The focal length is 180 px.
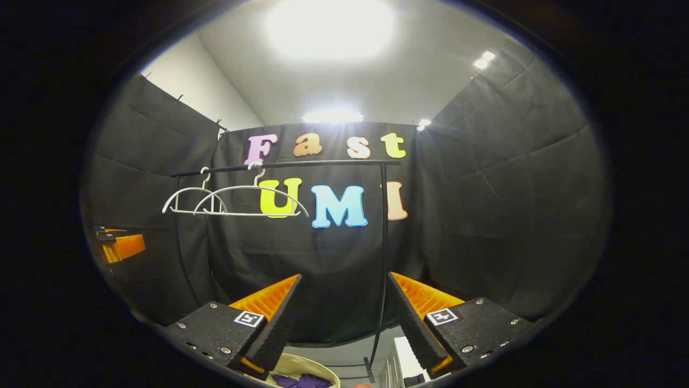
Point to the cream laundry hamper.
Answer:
[323,372]

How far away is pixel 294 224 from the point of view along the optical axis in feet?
3.203

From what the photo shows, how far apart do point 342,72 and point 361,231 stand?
2.309 m

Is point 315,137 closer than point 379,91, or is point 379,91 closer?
point 315,137

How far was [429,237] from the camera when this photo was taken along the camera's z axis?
925mm

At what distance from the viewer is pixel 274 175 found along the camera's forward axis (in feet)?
3.745

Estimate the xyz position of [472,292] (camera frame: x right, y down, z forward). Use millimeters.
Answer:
(580, 494, 507)

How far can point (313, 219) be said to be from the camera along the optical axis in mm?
1002

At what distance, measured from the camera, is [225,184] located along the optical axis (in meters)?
1.090

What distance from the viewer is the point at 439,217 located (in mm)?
894

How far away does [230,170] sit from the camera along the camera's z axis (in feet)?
1.645

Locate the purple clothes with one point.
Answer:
(301, 381)

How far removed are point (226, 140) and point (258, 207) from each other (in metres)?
0.878

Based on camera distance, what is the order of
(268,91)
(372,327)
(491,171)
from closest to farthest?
(491,171)
(372,327)
(268,91)

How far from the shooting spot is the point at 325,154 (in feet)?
4.032

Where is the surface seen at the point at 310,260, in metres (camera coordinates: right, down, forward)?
(-0.200, 0.399, 0.898)

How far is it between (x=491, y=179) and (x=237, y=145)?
1.759m

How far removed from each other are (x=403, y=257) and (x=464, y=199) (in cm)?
56.6

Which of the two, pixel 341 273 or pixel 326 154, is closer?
pixel 341 273
